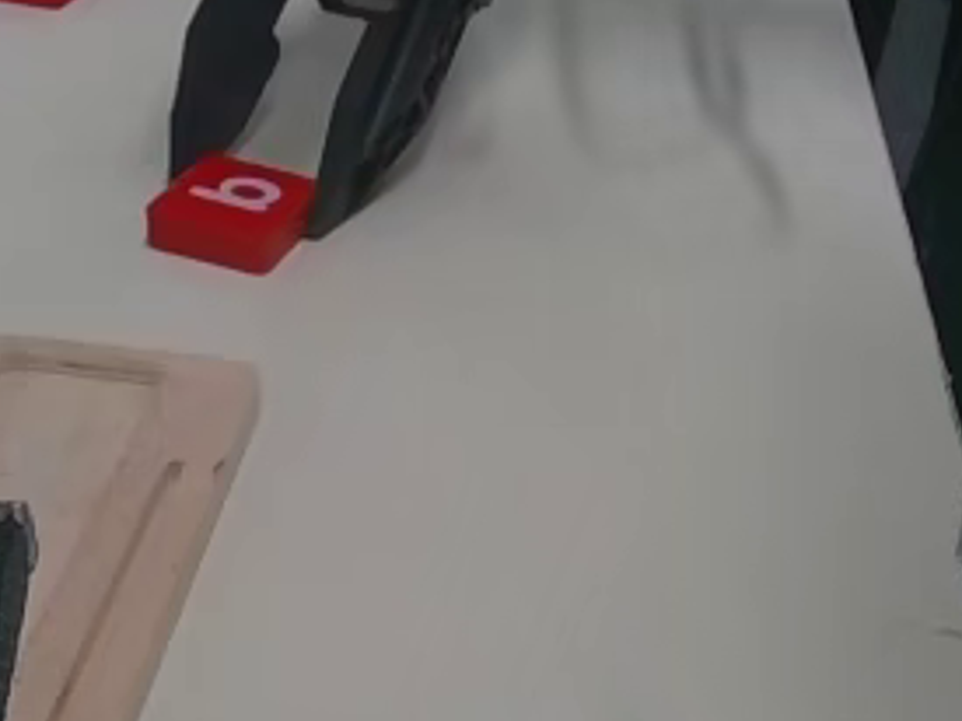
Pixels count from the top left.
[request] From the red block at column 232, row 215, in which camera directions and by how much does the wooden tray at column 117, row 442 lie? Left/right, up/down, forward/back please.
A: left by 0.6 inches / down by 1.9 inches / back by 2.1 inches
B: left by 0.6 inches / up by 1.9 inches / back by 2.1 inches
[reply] A
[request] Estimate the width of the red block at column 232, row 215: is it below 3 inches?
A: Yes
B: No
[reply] A
